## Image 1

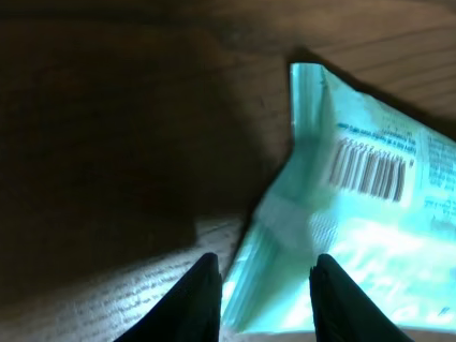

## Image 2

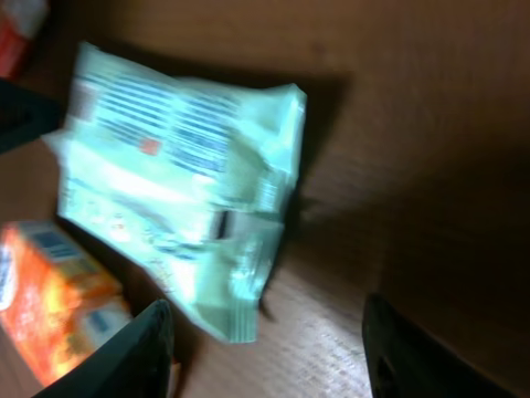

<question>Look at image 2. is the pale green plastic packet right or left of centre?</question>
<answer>Left</answer>
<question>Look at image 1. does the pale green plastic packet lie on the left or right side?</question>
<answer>Right</answer>
